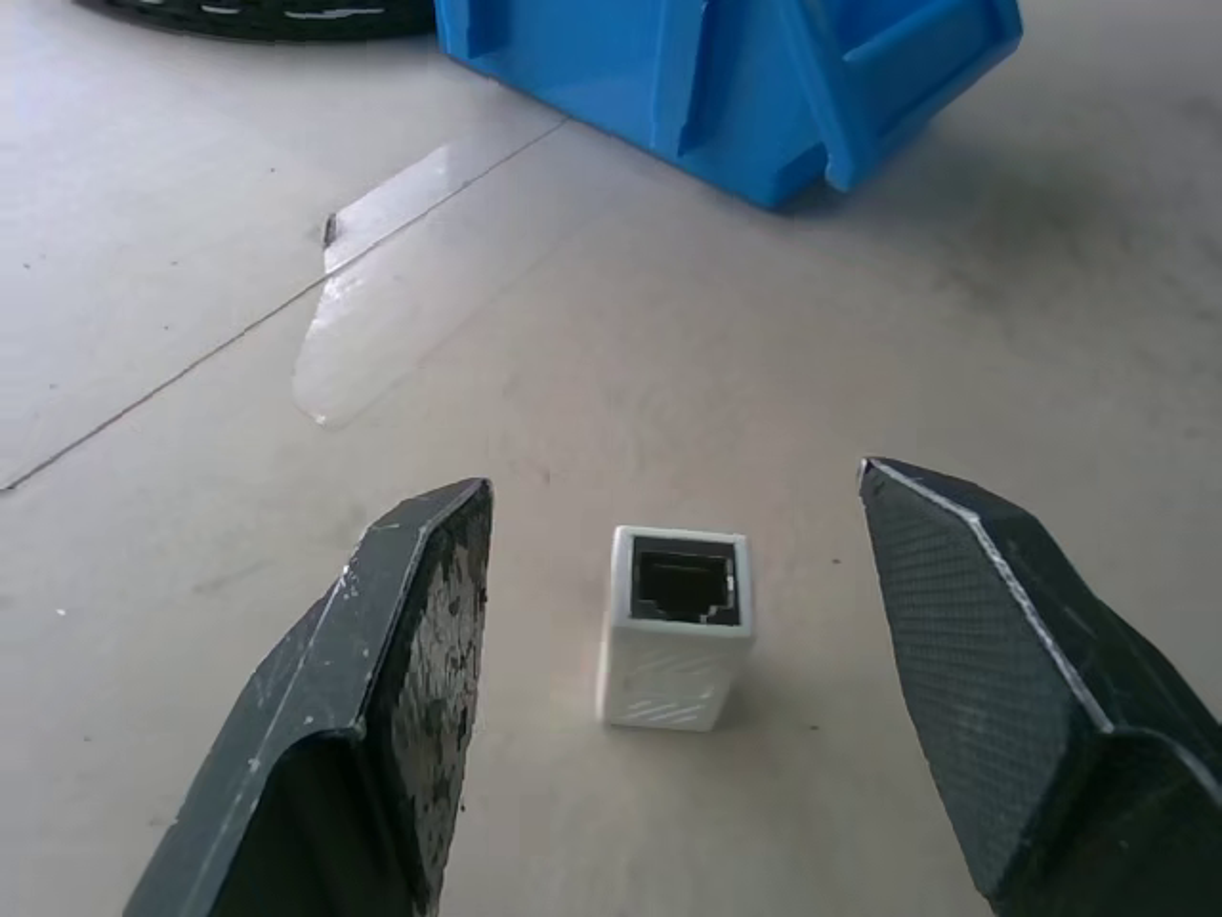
**What's the camera's distance to the small white plastic coupler?**
Approx. 10.4 centimeters

**How wide must the gripper open to fit around the small white plastic coupler?**
Approx. 2.0 centimeters

